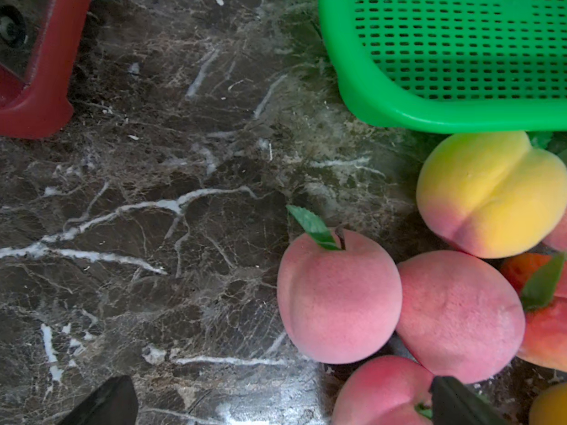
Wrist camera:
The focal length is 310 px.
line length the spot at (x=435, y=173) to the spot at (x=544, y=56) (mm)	166
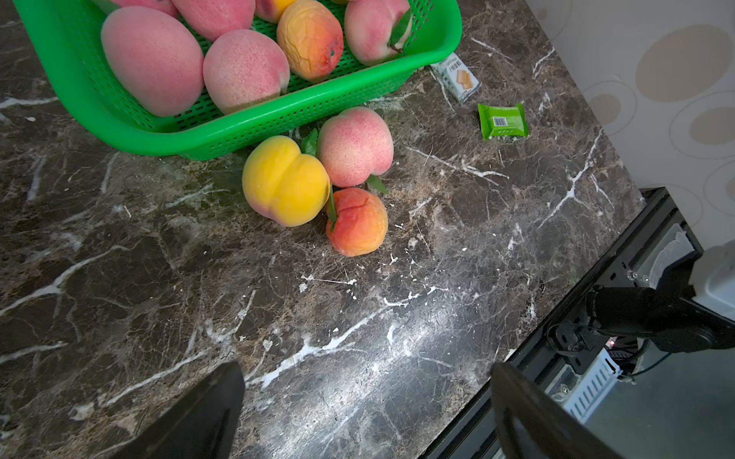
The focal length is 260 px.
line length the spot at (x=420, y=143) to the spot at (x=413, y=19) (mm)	142
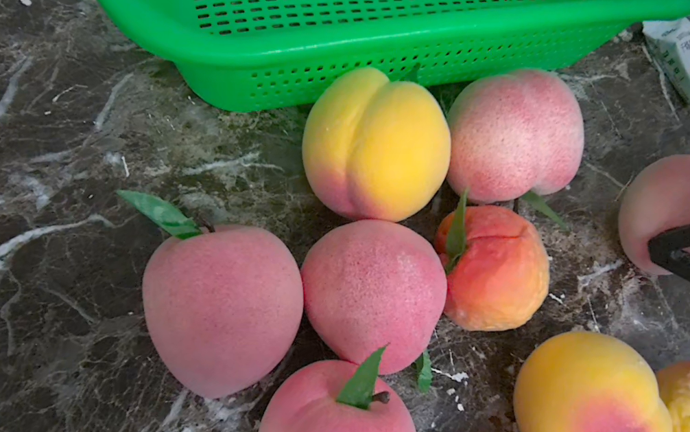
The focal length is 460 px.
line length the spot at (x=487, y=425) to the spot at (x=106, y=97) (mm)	302
